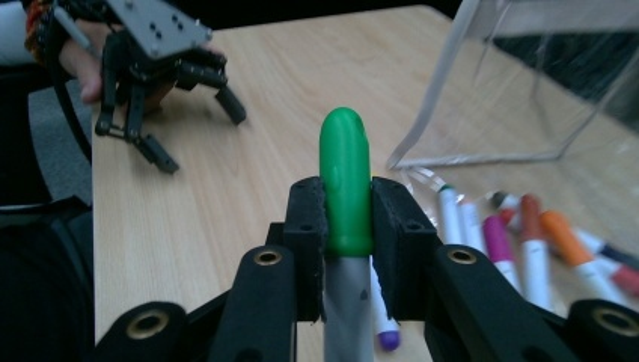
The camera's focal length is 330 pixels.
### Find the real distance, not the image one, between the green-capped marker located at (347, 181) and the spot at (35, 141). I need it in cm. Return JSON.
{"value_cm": 153.0}

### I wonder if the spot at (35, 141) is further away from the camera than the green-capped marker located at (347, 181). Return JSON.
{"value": true}

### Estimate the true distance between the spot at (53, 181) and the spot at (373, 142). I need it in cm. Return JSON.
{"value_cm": 118.8}

